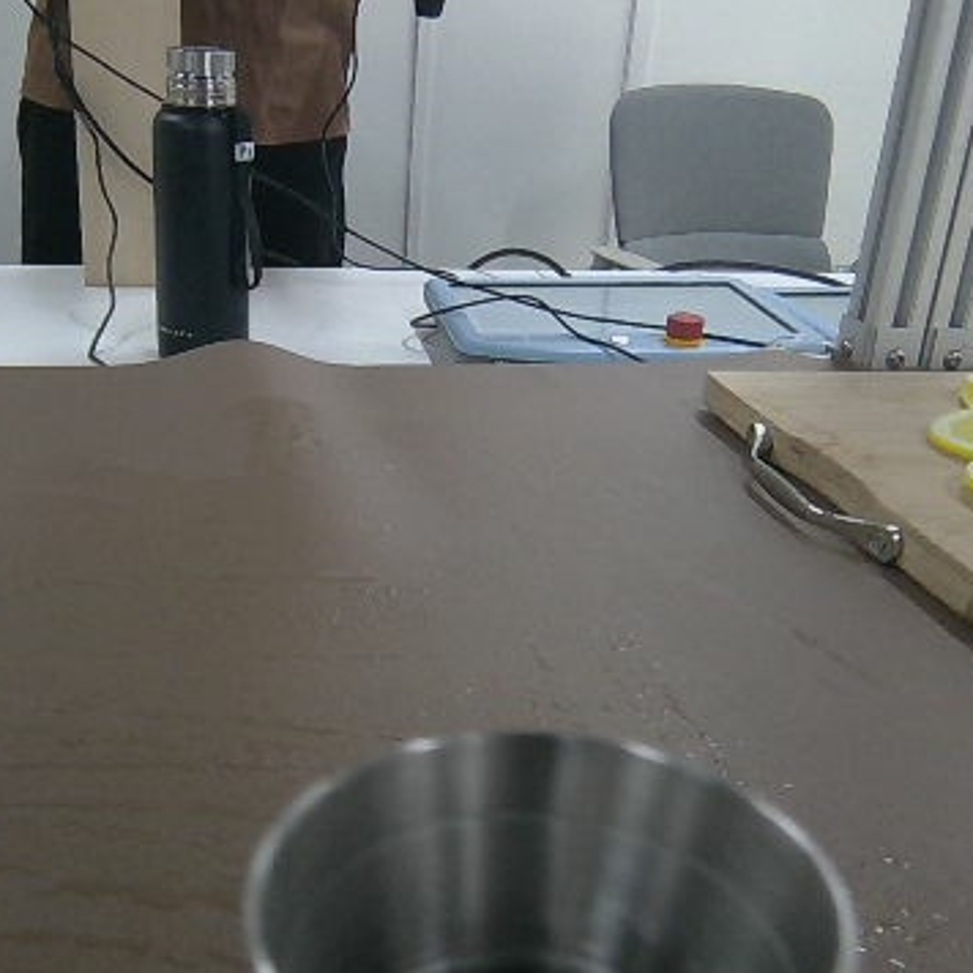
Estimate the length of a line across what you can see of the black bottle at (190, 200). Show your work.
True size ~ 7.0 cm
Endpoints: (154, 201), (249, 199)
Size in the image = sqrt((249 - 154)**2 + (201 - 199)**2) = 95 px
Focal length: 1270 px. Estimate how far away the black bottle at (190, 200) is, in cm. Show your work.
Distance from the camera = focal length * true size / size in the image = 1270 * 7.0 / 95 = 93.6 cm
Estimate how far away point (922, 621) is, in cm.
40.9
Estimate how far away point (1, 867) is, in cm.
27.8
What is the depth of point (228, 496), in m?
0.47
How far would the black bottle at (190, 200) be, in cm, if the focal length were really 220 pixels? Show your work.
Distance from the camera = focal length * true size / size in the image = 220 * 7.0 / 95 = 16.2 cm
